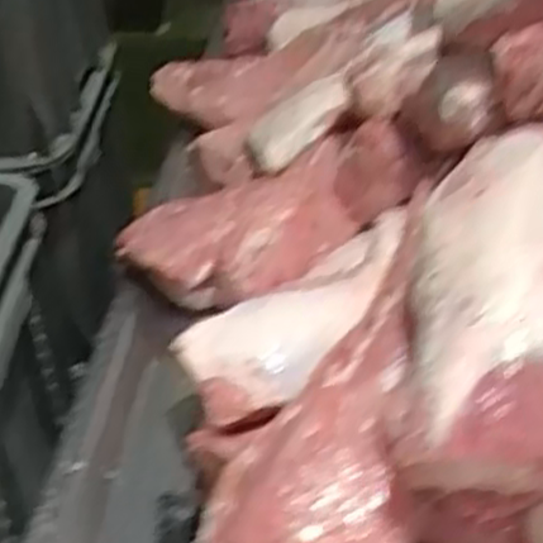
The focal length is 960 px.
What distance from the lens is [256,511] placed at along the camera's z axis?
65.1cm

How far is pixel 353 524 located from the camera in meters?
0.645

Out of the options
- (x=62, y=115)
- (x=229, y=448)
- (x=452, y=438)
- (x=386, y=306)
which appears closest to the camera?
(x=452, y=438)

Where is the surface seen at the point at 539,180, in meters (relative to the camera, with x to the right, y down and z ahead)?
(0.198, -0.067, 0.698)

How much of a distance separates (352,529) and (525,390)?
0.150 meters

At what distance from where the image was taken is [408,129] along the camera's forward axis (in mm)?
946

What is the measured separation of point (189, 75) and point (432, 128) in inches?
19.14

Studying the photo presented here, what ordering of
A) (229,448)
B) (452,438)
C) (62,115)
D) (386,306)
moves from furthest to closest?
(62,115) → (386,306) → (229,448) → (452,438)

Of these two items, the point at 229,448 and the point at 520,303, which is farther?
the point at 229,448

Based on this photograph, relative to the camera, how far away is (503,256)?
64.9cm

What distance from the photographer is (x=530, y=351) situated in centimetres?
60.5

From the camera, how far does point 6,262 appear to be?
2.500ft

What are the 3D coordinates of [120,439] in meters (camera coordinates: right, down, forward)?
(-0.124, 0.139, 0.799)

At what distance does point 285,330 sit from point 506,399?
0.749 ft

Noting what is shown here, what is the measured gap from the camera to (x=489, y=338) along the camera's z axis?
2.003ft

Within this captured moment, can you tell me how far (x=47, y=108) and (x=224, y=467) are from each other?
0.373 metres

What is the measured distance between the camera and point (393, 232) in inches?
34.90

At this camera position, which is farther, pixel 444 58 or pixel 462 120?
pixel 444 58

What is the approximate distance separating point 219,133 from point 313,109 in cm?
17.0

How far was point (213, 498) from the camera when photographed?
695 millimetres

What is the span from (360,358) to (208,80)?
644mm

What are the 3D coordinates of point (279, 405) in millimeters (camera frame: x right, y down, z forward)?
(6, 101, 729)
